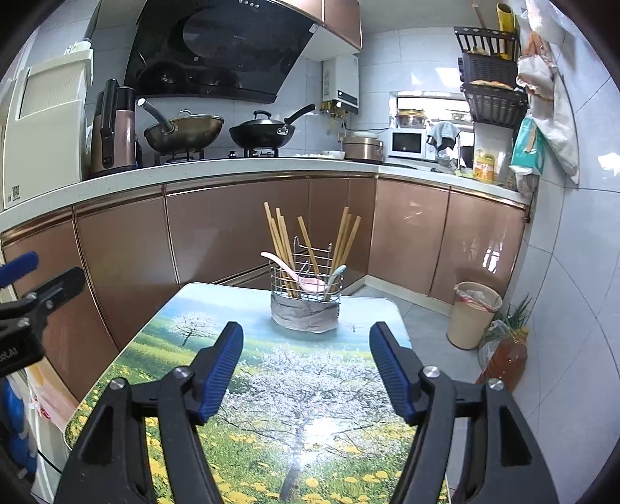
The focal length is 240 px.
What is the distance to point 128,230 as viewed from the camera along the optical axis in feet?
1.541

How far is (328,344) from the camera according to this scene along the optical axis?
17.61 inches

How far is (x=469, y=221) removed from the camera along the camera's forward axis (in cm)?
100.2

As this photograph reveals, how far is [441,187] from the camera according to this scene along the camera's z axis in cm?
105.9

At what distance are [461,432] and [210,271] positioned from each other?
1.058m

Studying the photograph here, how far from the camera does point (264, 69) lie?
0.941 metres

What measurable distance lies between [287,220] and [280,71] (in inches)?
35.71

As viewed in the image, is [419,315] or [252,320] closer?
[252,320]

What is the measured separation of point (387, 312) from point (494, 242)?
0.878 m

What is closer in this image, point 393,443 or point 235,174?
point 393,443

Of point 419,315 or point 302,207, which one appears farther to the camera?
point 419,315

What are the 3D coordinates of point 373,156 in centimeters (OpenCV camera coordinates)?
(49.2, -77.3, 159.0)

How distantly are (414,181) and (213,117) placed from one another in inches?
40.73

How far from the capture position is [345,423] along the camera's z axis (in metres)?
0.284

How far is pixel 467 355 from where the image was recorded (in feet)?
3.001

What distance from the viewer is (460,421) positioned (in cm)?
60.3

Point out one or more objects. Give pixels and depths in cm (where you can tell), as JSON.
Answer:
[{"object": "worktop", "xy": [271, 388], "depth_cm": 34.5}, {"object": "wire utensil holder", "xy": [304, 289]}, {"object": "pale spoon", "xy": [340, 269], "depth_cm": 43.1}]

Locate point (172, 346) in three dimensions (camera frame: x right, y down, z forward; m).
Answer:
(-0.274, 0.174, 0.405)
